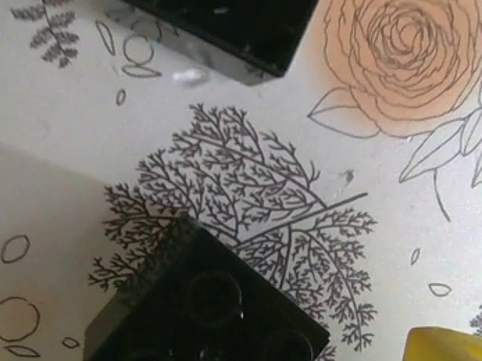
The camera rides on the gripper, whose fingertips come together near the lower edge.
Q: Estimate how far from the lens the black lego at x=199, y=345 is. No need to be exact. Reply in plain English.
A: It's 9 centimetres away.
